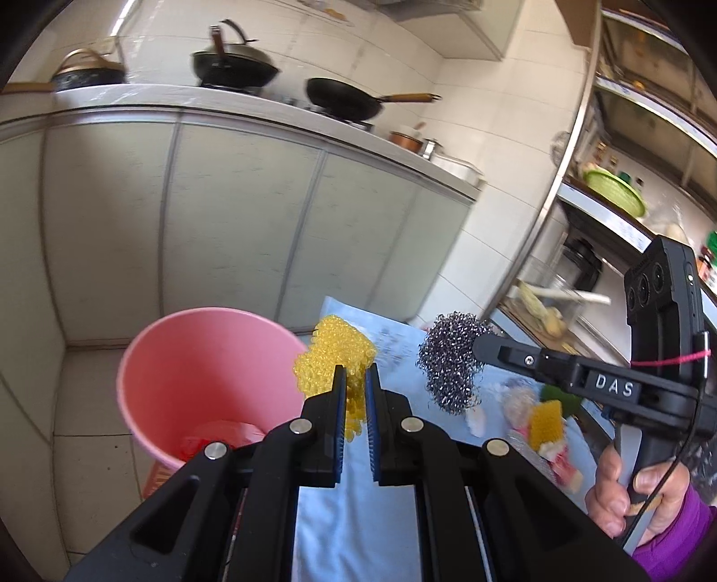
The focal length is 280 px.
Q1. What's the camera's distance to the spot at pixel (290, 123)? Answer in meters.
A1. Depth: 0.560 m.

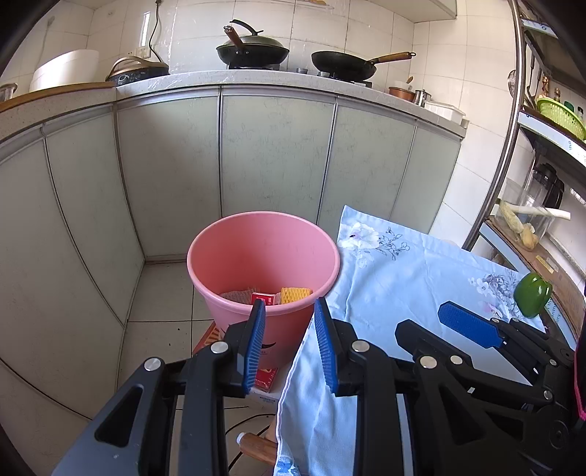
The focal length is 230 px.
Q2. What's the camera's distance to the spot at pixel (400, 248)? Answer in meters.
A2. Depth: 0.383 m.

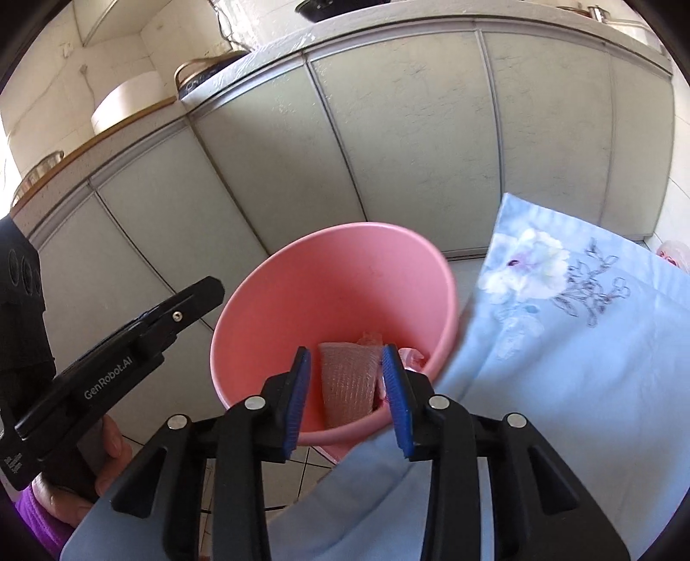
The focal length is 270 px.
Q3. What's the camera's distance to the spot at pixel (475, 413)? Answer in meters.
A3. Depth: 0.126 m.

